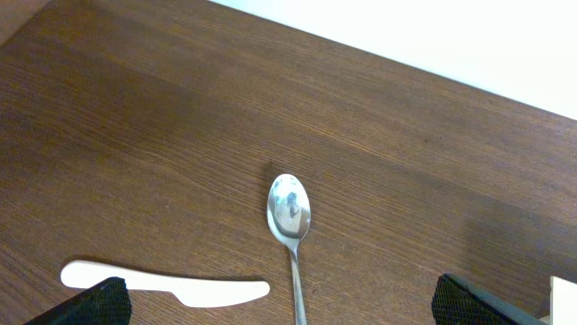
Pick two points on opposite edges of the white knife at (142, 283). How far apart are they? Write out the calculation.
Actual size ~ 17.2 cm
Edge pixels: (60, 274), (260, 298)
Size in pixels = sqrt((260 - 60)**2 + (298 - 274)**2) = 201 px
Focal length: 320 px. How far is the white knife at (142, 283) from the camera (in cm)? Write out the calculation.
Depth = focal length * actual size / size in pixels = 320 * 17.2 / 201 = 27.4 cm
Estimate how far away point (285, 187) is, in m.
0.299
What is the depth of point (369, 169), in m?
0.341
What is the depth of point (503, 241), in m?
0.313
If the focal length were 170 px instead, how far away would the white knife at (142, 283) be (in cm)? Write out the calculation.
Depth = focal length * actual size / size in pixels = 170 * 17.2 / 201 = 14.5 cm
